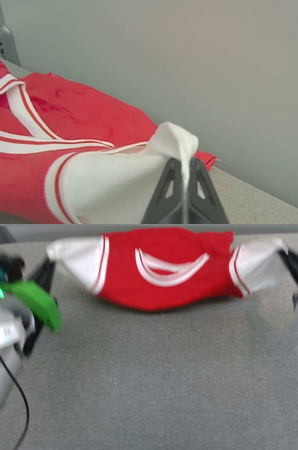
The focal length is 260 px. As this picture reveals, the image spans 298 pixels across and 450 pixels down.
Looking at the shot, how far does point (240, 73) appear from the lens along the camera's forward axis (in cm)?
43.1

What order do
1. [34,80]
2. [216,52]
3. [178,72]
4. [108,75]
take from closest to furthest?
[34,80] < [216,52] < [178,72] < [108,75]

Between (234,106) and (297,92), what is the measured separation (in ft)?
0.364

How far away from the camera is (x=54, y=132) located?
0.292 meters

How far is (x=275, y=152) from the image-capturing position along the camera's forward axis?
46.5 centimetres

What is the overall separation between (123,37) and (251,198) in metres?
0.383

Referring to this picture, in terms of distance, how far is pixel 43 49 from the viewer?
69.6 centimetres

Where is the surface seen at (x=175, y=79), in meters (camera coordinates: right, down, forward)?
(0.053, -0.062, 0.512)

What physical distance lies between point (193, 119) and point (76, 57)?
0.317 m

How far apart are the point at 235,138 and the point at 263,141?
0.052 meters

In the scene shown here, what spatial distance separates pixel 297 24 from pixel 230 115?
19.1 cm

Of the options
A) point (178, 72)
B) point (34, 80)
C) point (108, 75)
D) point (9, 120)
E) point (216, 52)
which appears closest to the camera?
point (9, 120)

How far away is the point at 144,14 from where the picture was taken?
0.478 metres

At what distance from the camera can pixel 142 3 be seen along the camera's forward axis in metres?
0.470

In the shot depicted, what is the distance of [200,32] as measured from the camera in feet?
1.430

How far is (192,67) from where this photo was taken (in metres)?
0.478

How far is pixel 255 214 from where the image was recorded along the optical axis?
0.902 feet

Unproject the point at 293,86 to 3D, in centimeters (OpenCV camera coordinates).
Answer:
(22.8, -4.1, 39.2)

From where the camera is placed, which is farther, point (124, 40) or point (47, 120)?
point (124, 40)

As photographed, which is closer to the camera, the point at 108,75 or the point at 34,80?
the point at 34,80

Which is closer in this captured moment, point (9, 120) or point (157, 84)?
point (9, 120)

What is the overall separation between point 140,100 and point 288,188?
364 mm

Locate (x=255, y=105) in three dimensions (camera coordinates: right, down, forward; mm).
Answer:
(187, -13, 443)
